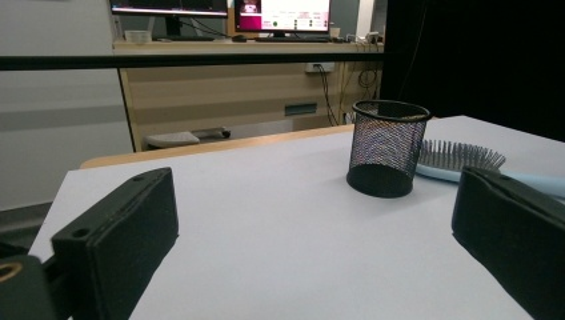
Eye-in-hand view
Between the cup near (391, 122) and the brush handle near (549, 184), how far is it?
23.6 cm
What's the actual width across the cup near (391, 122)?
7.4 cm
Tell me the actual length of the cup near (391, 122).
12.5 cm
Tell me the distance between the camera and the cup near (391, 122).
30.4 cm
